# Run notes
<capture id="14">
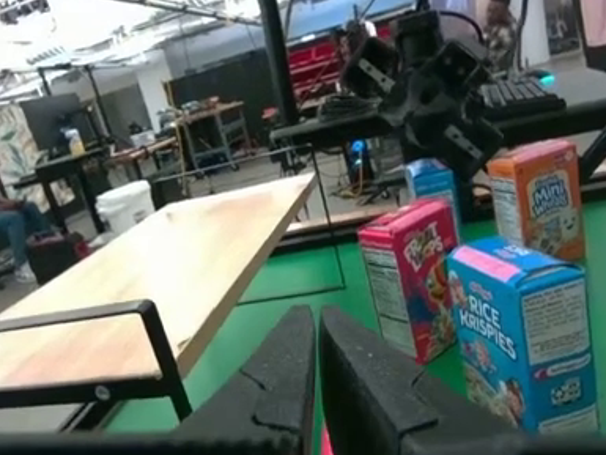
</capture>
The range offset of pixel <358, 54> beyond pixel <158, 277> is 8.4in.
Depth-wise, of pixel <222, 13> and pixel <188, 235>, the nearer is pixel <188, 235>.
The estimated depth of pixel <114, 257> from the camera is 17.5in.
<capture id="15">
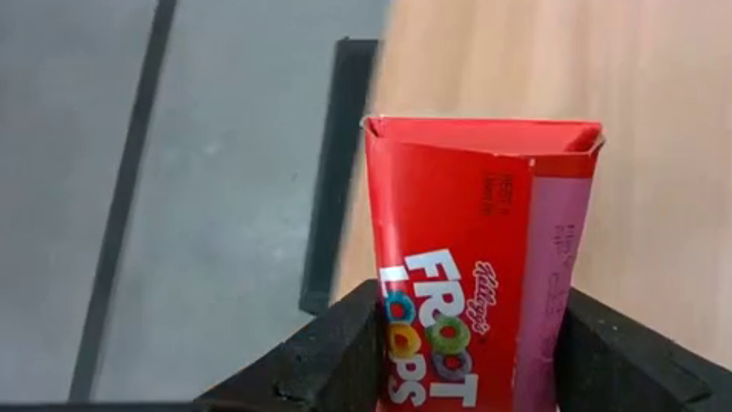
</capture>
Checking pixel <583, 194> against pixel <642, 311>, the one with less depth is pixel <583, 194>.
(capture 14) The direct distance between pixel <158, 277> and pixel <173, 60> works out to 191.2in.
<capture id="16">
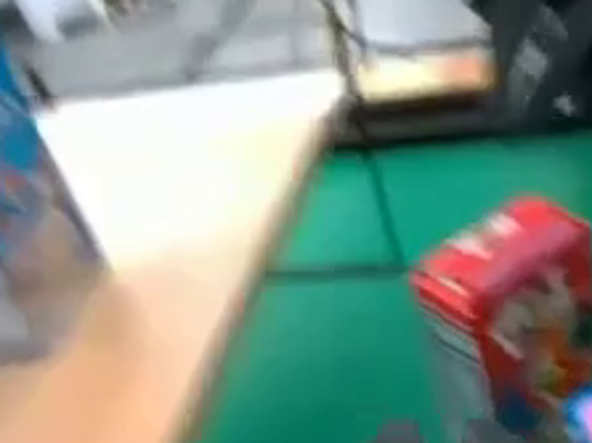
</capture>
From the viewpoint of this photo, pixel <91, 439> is 11.7in away.
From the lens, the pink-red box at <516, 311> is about 13.9in away.
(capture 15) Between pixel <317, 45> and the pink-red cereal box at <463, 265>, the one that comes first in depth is the pink-red cereal box at <463, 265>.
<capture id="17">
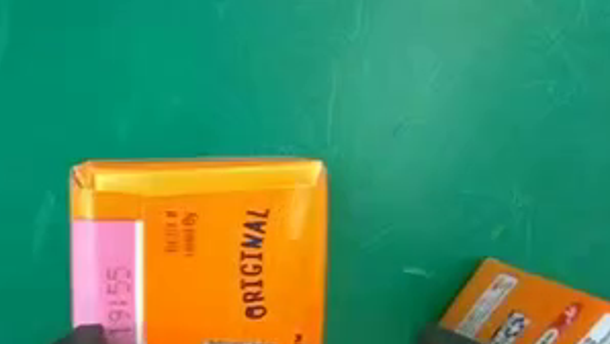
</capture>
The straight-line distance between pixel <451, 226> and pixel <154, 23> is 4.9in.
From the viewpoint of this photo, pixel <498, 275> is 8.8in away.
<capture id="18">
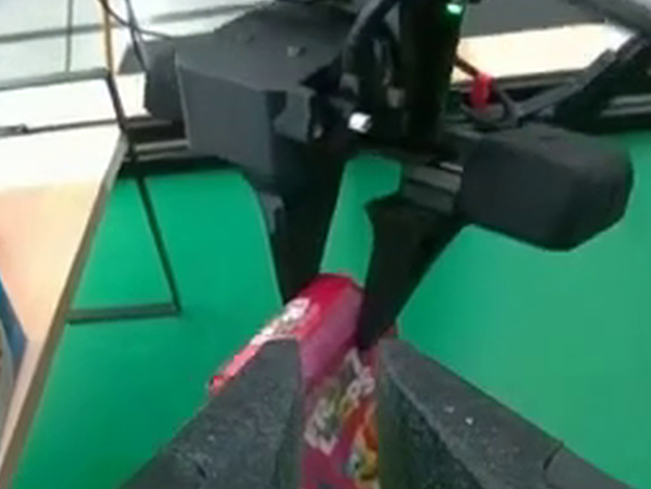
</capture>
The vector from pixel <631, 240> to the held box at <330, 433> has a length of 11.7in.
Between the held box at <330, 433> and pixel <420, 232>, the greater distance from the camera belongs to the held box at <330, 433>.
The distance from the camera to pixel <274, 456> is 2.8in.
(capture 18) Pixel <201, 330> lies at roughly 21.2in from the camera.
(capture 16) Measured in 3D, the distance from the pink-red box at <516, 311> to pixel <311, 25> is 122.6in.
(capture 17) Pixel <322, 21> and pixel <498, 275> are 4.0in apart.
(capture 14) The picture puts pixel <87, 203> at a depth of 167.1in.
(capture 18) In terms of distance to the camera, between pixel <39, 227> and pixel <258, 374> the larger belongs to pixel <39, 227>.
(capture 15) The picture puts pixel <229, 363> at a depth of 52.9in.
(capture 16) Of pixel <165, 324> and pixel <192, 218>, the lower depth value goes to pixel <165, 324>.
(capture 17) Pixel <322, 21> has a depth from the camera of 9.1in.
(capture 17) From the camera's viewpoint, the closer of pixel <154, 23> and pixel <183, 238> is pixel <183, 238>.
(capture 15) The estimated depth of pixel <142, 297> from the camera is 58.1in.
